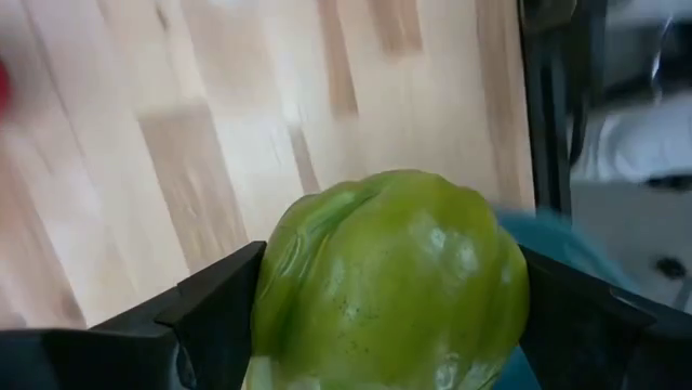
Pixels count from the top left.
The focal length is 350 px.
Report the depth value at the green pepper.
7.3 centimeters
